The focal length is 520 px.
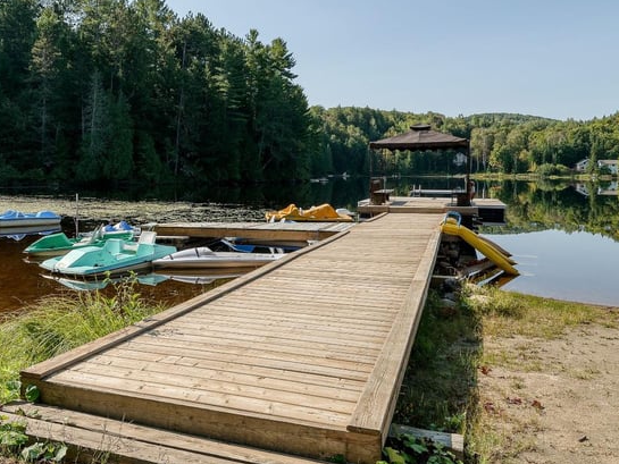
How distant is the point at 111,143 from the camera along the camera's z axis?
42065 millimetres

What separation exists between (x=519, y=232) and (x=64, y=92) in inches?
1577

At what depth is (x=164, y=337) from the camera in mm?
4576

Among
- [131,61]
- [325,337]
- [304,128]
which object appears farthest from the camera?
[304,128]

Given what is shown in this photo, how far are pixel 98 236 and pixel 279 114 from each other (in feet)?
142

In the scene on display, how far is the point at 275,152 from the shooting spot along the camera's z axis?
5552cm

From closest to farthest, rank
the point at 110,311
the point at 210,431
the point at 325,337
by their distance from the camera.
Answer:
the point at 210,431 < the point at 325,337 < the point at 110,311

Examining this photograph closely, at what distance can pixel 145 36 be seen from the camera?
4768cm

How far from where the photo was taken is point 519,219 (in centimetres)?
2773

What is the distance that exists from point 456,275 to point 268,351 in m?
8.35

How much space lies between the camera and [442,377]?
18.5 feet

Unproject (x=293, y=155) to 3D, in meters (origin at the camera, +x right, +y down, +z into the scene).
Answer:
(-1.96, -8.52, 56.24)

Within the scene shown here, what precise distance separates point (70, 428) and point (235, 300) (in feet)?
9.25

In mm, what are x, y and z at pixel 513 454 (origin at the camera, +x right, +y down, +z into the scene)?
(1394, 1528, 4014)

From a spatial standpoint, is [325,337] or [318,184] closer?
[325,337]

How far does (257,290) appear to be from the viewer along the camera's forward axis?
21.1ft

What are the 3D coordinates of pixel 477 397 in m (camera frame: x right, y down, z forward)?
(1.50, 1.49, 5.17)

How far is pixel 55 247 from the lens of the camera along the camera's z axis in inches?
512

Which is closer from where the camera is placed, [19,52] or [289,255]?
[289,255]

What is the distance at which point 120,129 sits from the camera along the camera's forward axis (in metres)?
42.5

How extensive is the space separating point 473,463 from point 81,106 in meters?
49.4

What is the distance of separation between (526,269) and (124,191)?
3184 centimetres

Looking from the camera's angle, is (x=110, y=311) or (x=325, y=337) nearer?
(x=325, y=337)
